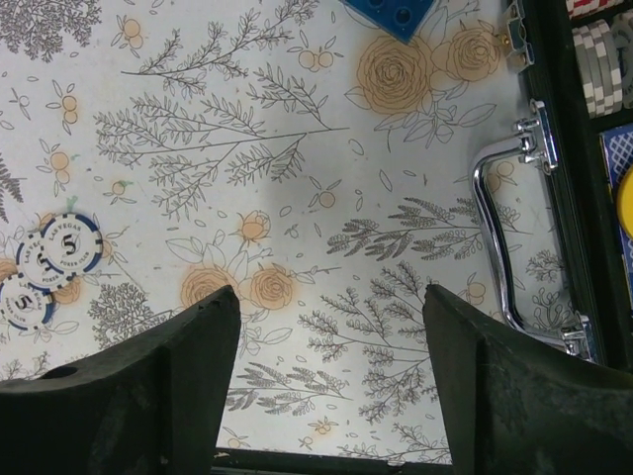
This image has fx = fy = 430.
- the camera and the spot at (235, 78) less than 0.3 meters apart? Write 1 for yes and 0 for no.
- 1
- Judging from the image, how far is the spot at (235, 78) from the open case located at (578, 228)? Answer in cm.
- About 19.4 centimeters.
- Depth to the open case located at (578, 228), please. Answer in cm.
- That's 19.0 centimeters.
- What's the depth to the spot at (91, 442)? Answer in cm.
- It's roughly 6.2 centimeters from the lens.
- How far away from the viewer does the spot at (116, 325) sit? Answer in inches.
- I'd say 11.4 inches.
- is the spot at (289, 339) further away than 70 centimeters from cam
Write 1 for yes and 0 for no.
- 0
